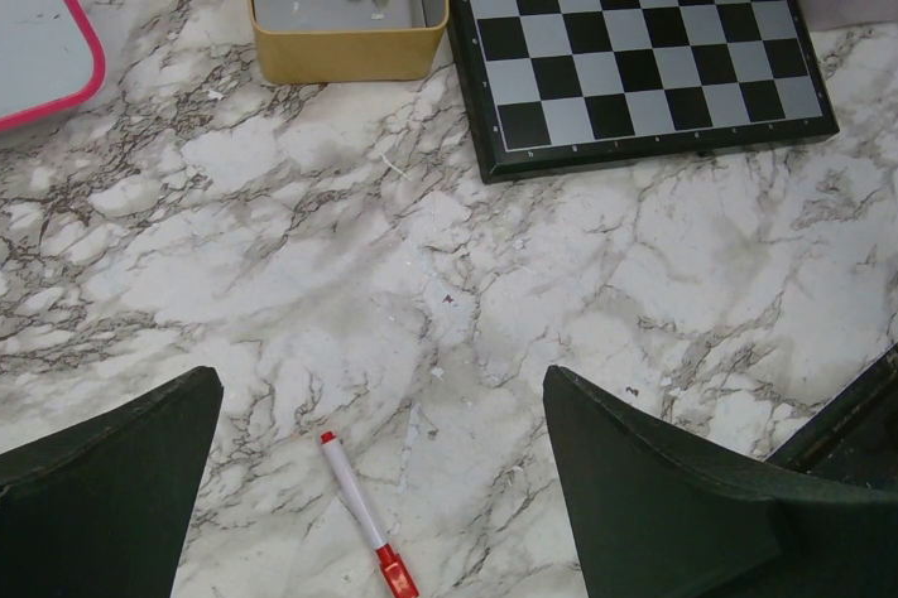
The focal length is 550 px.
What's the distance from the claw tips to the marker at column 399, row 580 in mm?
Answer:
204 mm.
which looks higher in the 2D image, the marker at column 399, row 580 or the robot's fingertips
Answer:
The robot's fingertips.
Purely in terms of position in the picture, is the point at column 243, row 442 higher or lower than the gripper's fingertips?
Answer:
Lower.
